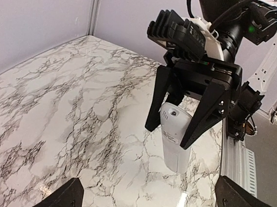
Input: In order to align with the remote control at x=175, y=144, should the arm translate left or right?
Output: right
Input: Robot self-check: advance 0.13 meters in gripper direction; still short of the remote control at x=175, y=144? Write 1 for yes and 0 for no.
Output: 0
